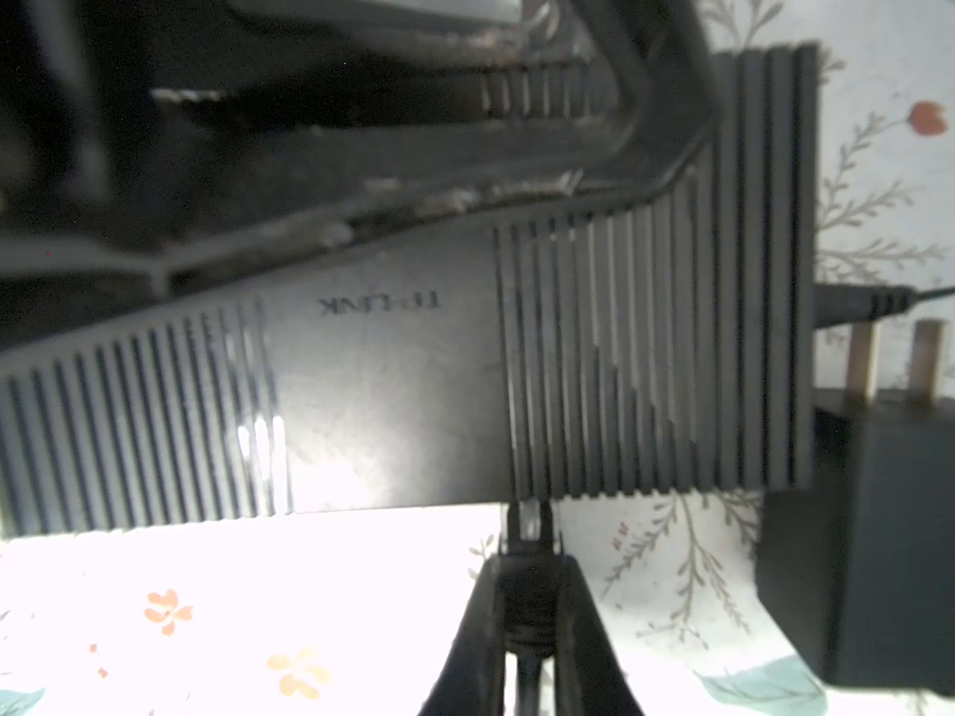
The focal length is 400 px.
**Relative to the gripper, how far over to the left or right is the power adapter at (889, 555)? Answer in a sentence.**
The sideways correction needed to align the end effector with the power adapter is 6.2 cm to the right.

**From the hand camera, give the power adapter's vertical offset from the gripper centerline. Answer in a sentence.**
In the gripper's own frame, the power adapter's up/down displacement from the approach line is 2.7 cm up.

